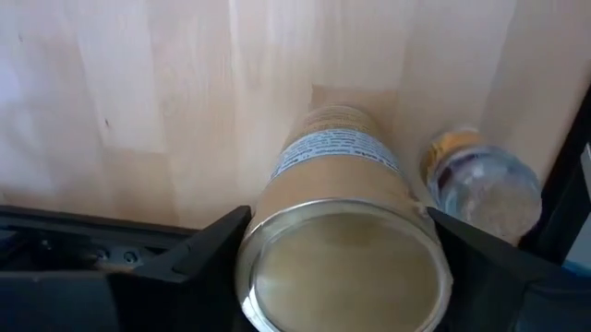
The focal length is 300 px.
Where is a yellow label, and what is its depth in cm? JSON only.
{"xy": [452, 143], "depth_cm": 15.4}
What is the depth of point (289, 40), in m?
0.16
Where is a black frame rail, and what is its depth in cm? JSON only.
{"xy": [568, 185], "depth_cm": 16.9}
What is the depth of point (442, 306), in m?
0.08
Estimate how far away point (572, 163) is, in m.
0.17
